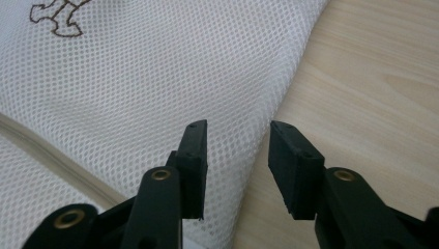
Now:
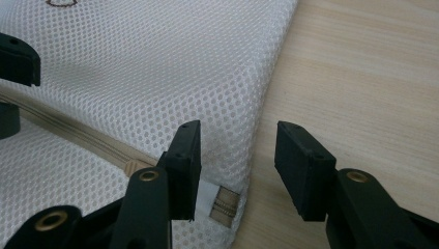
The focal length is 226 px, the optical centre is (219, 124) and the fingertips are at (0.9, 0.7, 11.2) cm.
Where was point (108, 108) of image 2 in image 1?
[108, 155]
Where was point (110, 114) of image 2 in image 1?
[110, 162]
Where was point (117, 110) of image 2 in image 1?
[118, 158]
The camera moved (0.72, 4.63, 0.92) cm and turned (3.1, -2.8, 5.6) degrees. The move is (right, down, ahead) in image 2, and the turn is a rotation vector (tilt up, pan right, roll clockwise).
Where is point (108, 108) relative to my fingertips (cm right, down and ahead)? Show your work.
Match in image 1: (108, 155)
Lens distortion: small
Corrected for the turn = (108, 155) rotated by (-3.1, 2.8, -5.6) degrees = (124, 177)
Shift in y = 177 - 108 = 69 px
Pixels from centre = 177 - 124 = 53 px
Depth = (focal length * move down - pixels from centre * move ahead) / shift = (226 * 4.63 - 53 * 0.92) / 69 = (1046.38 - 48.76) / 69 = 997.62 / 69 = 14.5 cm
Right of the camera = (x - centre x) * depth / focal length = (108 - 219) * 14.5 / 226 = -7.1 cm
Down from the camera = (y - centre y) * depth / focal length = (108 - 124) * 14.5 / 226 = -1.0 cm
From the fingertips = (right, down, depth) - fingertips = (-7.1, -1.0, 14.5) - (0.9, 0.7, 11.2) = (-8.0, -1.7, 3.3) cm
If I closed now, would that point be between the fingertips? no
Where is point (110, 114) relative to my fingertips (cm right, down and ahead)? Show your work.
Match in image 1: (110, 162)
Lens distortion: small
Corrected for the turn = (110, 162) rotated by (-3.1, 2.8, -5.6) degrees = (127, 184)
Shift in y = 184 - 114 = 70 px
Pixels from centre = 184 - 124 = 60 px
Depth = (focal length * move down - pixels from centre * move ahead) / shift = (226 * 4.63 - 60 * 0.92) / 70 = (1046.38 - 55.2) / 70 = 991.18 / 70 = 14.2 cm
Right of the camera = (x - centre x) * depth / focal length = (110 - 219) * 14.2 / 226 = -6.8 cm
Down from the camera = (y - centre y) * depth / focal length = (114 - 124) * 14.2 / 226 = -0.6 cm
From the fingertips = (right, down, depth) - fingertips = (-6.8, -0.6, 14.2) - (0.9, 0.7, 11.2) = (-7.7, -1.3, 3.0) cm
If I closed now, would that point be between the fingertips? no
